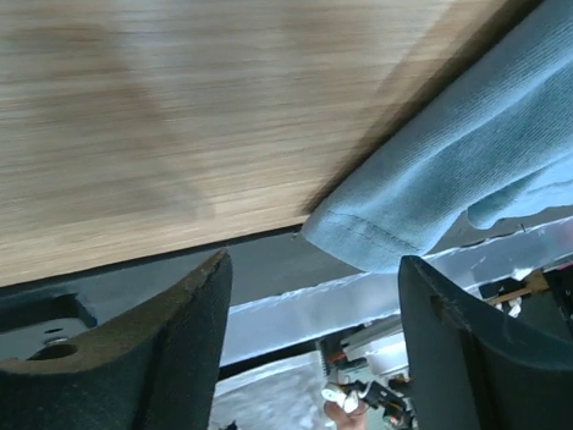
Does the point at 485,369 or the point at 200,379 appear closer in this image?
the point at 485,369

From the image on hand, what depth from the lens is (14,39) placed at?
0.230ft

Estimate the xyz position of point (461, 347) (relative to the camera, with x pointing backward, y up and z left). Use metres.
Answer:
(-0.078, -0.022, -0.029)

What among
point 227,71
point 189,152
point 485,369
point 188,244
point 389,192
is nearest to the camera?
point 485,369

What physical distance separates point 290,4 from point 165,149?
1.87 inches

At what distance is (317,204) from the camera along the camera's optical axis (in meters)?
0.18

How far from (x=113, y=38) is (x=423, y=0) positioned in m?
0.05

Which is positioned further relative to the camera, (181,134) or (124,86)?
(181,134)

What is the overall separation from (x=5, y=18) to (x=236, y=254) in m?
0.14

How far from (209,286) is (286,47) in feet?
0.18

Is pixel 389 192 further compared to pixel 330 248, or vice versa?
pixel 330 248

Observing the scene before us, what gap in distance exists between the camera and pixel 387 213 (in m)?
0.16

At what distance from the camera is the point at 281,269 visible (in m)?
0.24

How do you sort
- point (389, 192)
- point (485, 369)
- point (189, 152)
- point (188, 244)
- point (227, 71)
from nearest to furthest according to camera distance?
1. point (485, 369)
2. point (227, 71)
3. point (189, 152)
4. point (389, 192)
5. point (188, 244)

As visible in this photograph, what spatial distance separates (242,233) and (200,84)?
0.323ft

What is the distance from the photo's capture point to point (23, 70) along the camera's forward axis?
0.08 m

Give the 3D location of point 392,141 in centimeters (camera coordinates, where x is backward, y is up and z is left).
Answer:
(-13.3, 2.1, -3.0)

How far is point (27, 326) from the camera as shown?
0.19m

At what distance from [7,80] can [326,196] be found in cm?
11.2

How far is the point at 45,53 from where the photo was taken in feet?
0.24

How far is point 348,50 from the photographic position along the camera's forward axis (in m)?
0.09

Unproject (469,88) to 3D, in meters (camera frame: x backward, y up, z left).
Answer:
(-0.107, 0.029, -0.042)

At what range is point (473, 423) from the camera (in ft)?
0.24
